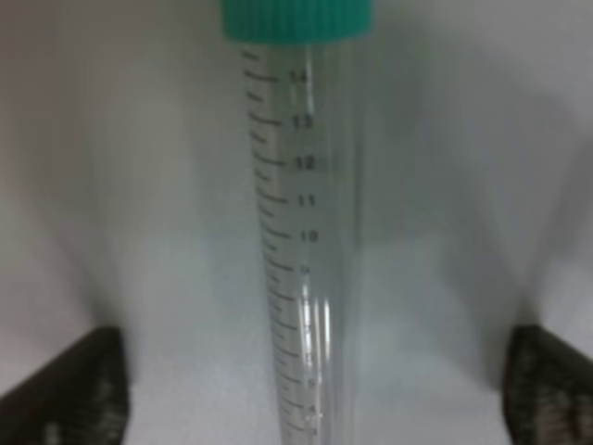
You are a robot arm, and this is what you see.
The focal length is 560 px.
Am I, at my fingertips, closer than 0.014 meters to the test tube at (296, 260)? no
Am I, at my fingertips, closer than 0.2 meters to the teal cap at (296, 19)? yes
